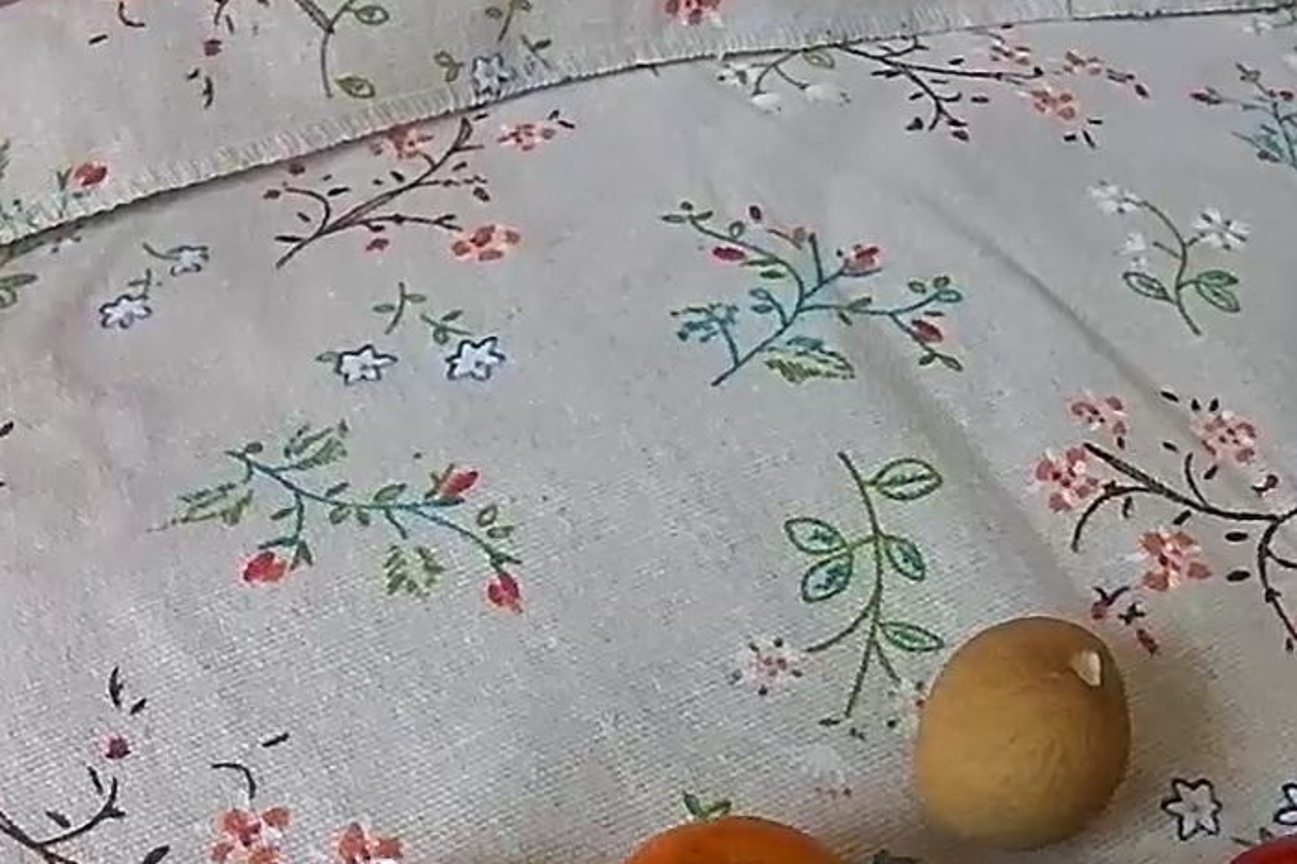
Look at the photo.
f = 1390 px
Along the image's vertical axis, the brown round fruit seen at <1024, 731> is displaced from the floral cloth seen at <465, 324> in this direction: down.
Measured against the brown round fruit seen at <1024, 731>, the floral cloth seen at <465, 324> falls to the left in the image.
